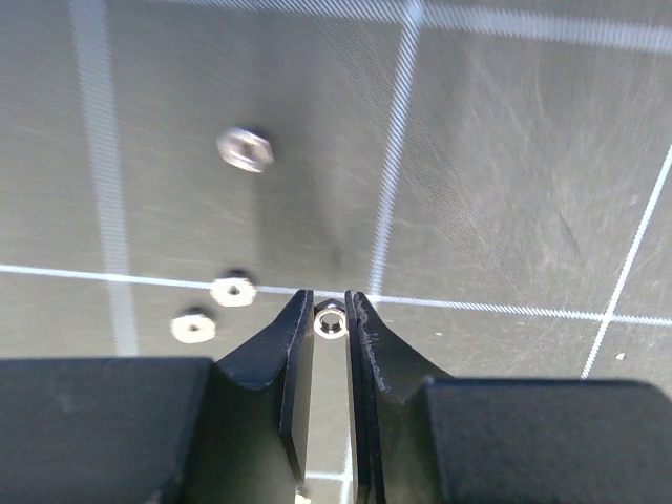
Please report the distance between the lens and the spot at pixel <454, 117>. -> Maybe 149 mm.
What distance is there between the spot at pixel <439, 316> and the spot at pixel <341, 21>? -> Looks like 123 mm.
Is it the spot at pixel <439, 316> or the spot at pixel <600, 162> that's closer to the camera? -> The spot at pixel <600, 162> is closer to the camera.
For this image, determine the depth of the spot at pixel <76, 195>. -> I'd estimate 161 mm.
I want to know how far the spot at pixel <341, 21> is from the camera. -> 137 mm.
depth of the spot at pixel <351, 76> -> The camera is 144 mm from the spot at pixel <351, 76>.
